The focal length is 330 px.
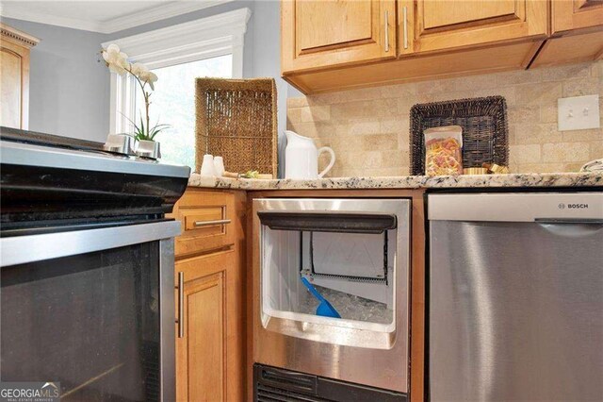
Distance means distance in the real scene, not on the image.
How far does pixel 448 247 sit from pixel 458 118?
2.72 ft

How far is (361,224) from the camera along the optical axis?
1.03 m

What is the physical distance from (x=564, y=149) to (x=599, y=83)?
30 centimetres

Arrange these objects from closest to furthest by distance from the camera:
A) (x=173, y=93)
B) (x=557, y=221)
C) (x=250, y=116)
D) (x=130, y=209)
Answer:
1. (x=130, y=209)
2. (x=557, y=221)
3. (x=250, y=116)
4. (x=173, y=93)

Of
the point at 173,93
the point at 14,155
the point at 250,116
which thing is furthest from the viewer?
the point at 173,93

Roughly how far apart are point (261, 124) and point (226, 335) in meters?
1.06

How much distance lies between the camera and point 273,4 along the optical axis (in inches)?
74.5

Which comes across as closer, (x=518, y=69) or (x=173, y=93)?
(x=518, y=69)

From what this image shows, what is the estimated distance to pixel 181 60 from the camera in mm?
2412

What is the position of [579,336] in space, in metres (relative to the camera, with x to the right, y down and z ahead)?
(0.71, 0.34, 0.83)

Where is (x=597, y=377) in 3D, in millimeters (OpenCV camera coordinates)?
(746, 445, 819)

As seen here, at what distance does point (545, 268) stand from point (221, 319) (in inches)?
38.0

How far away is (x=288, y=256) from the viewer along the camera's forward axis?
1.42 metres

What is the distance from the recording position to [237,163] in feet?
5.65

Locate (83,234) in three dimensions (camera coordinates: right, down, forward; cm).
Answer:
(-37, 6, 54)

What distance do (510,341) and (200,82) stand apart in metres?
1.69

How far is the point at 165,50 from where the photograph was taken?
7.95 feet

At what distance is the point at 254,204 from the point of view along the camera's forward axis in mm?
1176

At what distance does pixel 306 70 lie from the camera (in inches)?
56.6

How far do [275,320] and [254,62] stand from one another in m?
1.48

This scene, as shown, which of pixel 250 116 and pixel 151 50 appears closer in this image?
pixel 250 116

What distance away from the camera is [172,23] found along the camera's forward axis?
2.39 metres
